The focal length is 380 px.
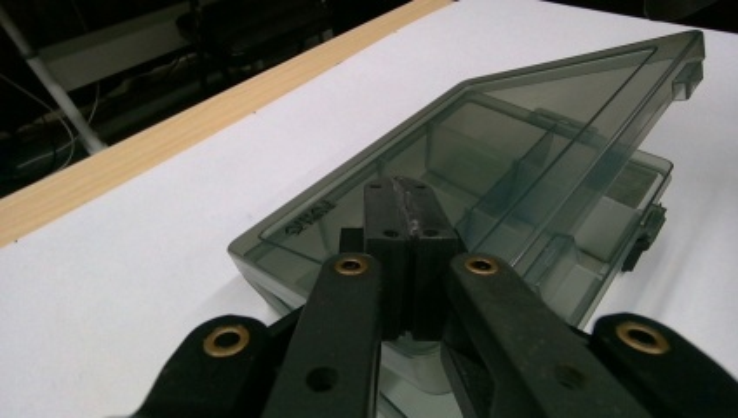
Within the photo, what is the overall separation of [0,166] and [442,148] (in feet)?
5.514

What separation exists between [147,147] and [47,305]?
0.186 meters

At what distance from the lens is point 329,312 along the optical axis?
62 mm

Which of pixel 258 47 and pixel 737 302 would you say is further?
pixel 258 47

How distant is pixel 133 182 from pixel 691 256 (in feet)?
1.233

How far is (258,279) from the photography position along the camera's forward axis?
174 millimetres

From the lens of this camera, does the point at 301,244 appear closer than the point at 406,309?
No

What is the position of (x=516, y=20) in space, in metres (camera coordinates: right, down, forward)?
(0.176, -0.227, 0.450)

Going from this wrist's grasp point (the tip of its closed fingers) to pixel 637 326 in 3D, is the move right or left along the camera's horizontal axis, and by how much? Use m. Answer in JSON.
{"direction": "right", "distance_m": 0.034}

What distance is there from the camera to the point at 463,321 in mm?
70

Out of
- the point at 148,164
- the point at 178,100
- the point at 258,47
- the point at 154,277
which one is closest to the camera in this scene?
the point at 154,277

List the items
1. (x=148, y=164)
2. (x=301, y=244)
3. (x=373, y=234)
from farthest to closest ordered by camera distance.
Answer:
(x=148, y=164) → (x=301, y=244) → (x=373, y=234)

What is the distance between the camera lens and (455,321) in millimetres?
79

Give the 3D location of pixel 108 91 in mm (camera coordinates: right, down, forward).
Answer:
(-1222, -553, 1759)

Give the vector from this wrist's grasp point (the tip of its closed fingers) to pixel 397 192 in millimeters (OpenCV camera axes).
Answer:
(-1, -7, 1)

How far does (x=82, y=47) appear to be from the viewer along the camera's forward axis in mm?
1268

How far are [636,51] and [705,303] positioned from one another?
13.3 centimetres

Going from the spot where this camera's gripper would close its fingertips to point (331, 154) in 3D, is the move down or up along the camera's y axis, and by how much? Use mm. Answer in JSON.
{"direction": "up", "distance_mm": 45}

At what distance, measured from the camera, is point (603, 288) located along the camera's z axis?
0.158 metres

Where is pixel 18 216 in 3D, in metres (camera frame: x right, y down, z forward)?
(-0.284, 0.006, 0.304)

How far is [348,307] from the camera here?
0.209 feet

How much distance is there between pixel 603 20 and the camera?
0.436 m

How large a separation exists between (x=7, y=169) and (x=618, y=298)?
179.3cm

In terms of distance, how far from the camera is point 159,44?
4.600 feet

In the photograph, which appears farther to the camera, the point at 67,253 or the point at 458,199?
the point at 67,253

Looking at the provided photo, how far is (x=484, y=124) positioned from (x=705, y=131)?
0.605 feet

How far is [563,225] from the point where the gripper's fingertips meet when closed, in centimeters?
6.3
